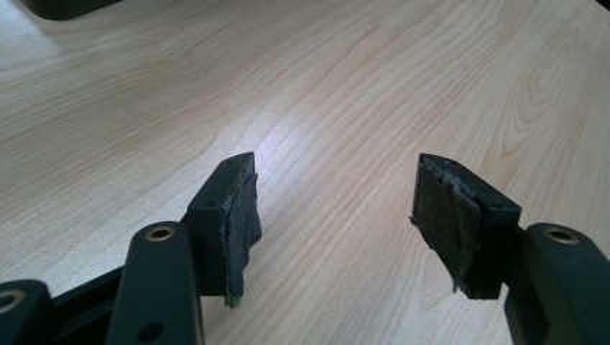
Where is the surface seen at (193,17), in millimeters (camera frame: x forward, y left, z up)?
(183, 66, 92)

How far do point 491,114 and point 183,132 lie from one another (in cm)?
21.1

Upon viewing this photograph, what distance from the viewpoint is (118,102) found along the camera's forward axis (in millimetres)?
147

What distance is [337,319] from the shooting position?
13.4 centimetres

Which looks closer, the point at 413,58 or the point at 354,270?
the point at 354,270

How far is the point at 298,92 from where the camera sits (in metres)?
0.182

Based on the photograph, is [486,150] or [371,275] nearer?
[371,275]

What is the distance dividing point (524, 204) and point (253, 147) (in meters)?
0.173

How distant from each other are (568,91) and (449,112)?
0.500 feet

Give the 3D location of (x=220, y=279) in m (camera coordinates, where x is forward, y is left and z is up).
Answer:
(0.073, 0.020, -0.025)

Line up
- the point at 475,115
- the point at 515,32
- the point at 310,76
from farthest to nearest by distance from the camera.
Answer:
the point at 515,32 → the point at 475,115 → the point at 310,76

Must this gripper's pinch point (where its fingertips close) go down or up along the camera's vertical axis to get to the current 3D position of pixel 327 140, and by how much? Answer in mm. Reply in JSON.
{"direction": "up", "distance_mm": 20}

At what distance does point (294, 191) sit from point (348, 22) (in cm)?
14.3

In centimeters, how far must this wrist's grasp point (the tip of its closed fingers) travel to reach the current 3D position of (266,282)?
5.6

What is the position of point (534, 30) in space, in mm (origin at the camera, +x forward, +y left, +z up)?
(306, -226, 140)

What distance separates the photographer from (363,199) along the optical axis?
164mm

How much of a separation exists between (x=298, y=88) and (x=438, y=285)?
130 mm

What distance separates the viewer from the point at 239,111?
6.49 inches

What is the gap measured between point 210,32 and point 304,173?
0.102 metres

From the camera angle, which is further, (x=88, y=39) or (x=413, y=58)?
(x=413, y=58)

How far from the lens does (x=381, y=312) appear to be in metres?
0.141

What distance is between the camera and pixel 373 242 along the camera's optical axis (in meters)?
0.155

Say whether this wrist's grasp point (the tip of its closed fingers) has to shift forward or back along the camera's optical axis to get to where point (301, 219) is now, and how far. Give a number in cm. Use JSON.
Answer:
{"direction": "forward", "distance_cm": 3.7}

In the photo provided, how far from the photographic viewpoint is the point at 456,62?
0.797ft

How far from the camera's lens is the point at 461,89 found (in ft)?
0.753

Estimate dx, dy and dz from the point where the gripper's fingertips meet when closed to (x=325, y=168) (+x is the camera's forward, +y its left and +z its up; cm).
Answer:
(5.4, -0.1, 0.4)

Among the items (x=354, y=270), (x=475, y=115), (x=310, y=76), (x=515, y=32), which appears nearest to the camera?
(x=354, y=270)
